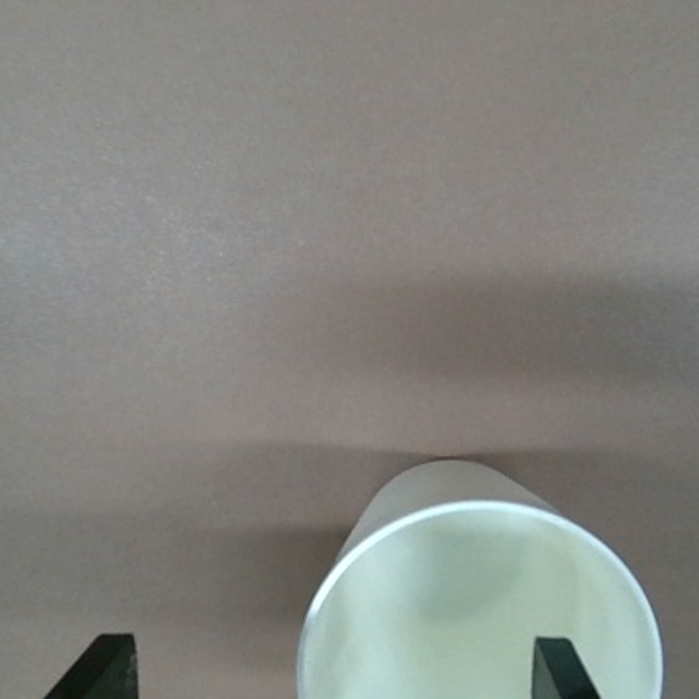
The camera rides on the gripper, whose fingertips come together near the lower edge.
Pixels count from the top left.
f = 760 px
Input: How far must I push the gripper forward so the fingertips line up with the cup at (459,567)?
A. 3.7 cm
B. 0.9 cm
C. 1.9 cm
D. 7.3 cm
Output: D.
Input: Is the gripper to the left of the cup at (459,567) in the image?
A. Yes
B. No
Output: A.
